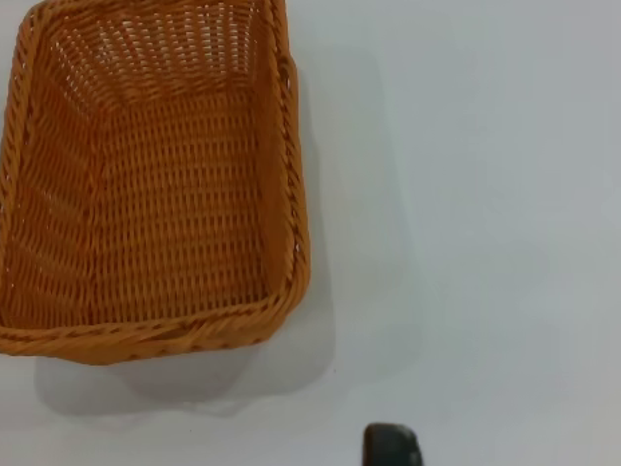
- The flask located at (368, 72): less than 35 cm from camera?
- I don't see a flask.
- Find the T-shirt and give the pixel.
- I don't see any T-shirt in this image.
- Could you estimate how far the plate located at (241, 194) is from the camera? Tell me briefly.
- I don't see any plate in this image.
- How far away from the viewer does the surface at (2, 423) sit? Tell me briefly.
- 50.3 cm or so.
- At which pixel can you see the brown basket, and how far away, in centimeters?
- (145, 172), 60.2 cm
